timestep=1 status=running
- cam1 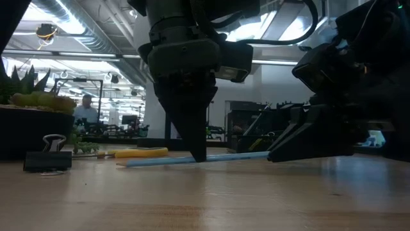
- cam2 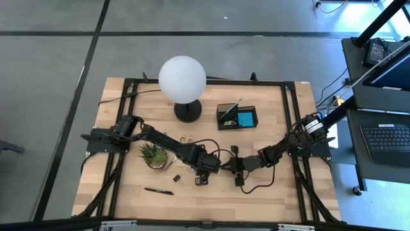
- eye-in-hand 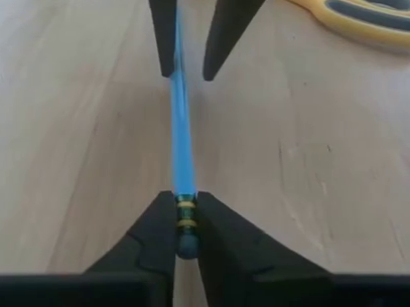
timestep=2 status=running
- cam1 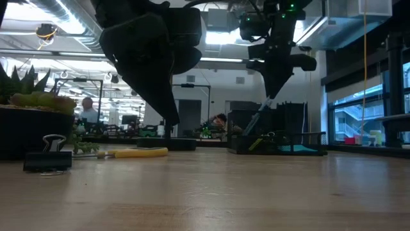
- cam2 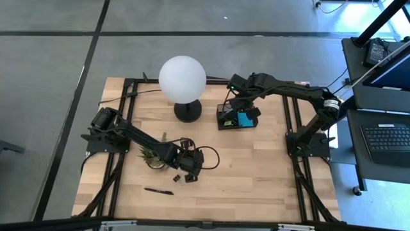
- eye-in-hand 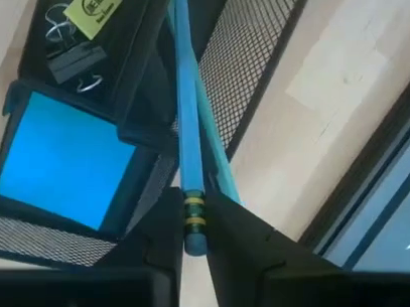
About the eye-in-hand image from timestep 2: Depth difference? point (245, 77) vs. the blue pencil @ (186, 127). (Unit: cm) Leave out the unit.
13.4
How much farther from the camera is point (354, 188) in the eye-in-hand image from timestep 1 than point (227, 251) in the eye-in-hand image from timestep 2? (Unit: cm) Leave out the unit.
6.9
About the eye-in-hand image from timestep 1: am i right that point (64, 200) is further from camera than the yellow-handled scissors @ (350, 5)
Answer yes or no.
no
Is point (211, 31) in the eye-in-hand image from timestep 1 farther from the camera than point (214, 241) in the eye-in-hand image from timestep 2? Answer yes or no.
yes
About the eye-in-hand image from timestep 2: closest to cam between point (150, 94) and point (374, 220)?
point (150, 94)
